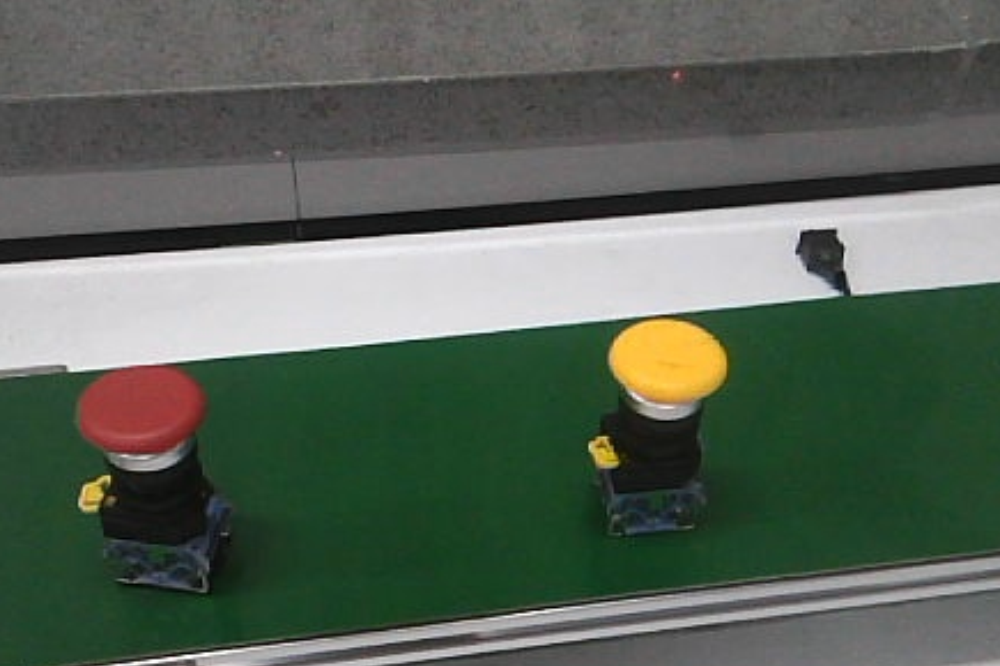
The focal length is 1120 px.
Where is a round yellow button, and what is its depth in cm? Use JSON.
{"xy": [663, 359], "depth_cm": 37.5}
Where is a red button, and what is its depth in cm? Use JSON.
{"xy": [141, 409], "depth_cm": 35.2}
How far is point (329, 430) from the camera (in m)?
0.44
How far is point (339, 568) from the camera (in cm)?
39.6
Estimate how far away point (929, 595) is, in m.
0.41
